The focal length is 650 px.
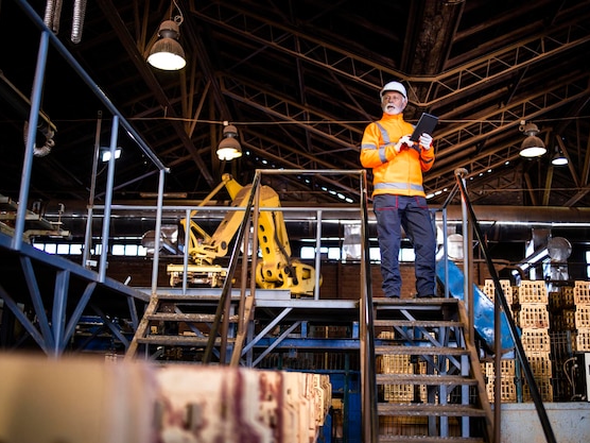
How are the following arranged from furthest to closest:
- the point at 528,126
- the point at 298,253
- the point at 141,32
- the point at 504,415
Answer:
1. the point at 298,253
2. the point at 528,126
3. the point at 141,32
4. the point at 504,415

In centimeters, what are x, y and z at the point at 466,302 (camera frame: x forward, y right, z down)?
(654, 174, 82)

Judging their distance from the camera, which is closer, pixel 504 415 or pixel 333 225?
pixel 504 415

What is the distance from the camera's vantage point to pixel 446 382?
18.2 feet

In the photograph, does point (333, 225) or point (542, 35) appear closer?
point (542, 35)

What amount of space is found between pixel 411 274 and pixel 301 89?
27.7 ft

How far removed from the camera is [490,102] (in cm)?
1554

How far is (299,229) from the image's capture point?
59.2 feet

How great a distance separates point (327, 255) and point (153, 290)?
14.9 meters

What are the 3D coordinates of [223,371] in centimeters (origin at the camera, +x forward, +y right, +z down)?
(111, -12, 26)

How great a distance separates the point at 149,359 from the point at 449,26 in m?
7.17

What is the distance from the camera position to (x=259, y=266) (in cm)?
1134

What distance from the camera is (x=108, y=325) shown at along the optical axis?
709 cm

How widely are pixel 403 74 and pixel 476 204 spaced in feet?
30.6

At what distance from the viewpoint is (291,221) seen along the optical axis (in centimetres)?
1798

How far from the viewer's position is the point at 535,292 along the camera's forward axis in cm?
1266

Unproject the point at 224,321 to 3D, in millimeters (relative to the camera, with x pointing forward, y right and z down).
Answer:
(4978, -544, 769)

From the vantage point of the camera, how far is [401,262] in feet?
67.4

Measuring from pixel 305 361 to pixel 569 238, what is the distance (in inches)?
324

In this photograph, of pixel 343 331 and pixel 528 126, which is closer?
pixel 528 126

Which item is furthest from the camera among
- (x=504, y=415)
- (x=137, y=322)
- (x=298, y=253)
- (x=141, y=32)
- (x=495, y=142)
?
(x=298, y=253)

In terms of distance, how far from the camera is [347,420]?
10.1 m

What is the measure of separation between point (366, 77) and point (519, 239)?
24.5 feet
